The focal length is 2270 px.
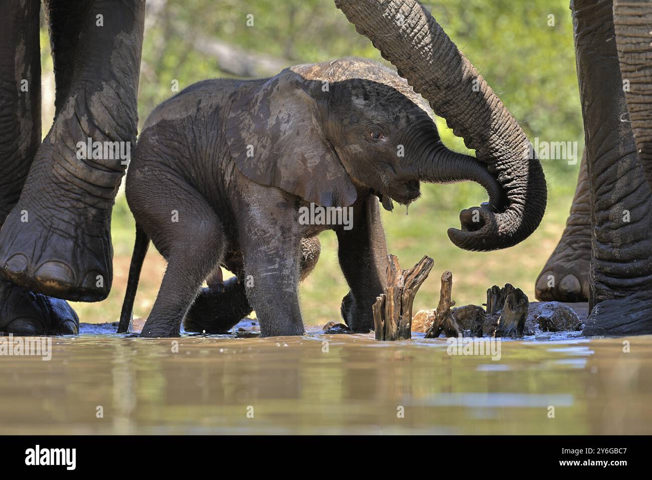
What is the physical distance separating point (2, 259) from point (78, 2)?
1.61m

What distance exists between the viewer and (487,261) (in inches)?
862

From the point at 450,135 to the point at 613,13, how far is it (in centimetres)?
1844

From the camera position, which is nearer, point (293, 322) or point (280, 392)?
point (280, 392)

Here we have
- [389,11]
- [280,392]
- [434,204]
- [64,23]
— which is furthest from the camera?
[434,204]

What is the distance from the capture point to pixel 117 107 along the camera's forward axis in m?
11.0

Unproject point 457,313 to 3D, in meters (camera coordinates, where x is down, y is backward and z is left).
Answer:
(0.32, -9.93, -0.57)

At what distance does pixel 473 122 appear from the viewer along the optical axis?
926 centimetres

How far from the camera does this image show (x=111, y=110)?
1092cm

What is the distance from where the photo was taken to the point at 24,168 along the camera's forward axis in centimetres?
1134

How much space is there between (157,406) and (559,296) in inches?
312

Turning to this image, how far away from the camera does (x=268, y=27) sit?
3884 centimetres

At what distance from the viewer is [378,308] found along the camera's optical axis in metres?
9.23

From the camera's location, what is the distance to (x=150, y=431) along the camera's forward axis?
454 centimetres

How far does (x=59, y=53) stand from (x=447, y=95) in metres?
3.08

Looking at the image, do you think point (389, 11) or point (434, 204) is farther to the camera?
point (434, 204)

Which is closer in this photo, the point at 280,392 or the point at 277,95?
the point at 280,392

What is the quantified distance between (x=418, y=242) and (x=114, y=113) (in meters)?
13.5

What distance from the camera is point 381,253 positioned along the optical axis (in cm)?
1114

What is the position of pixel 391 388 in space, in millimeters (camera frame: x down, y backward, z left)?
(365, -5582, -162)

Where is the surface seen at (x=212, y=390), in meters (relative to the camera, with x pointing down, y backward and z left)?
(0.37, -5.63, 0.28)

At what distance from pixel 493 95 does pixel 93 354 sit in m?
2.38

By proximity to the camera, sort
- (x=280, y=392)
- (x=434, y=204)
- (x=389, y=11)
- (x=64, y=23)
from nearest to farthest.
(x=280, y=392)
(x=389, y=11)
(x=64, y=23)
(x=434, y=204)
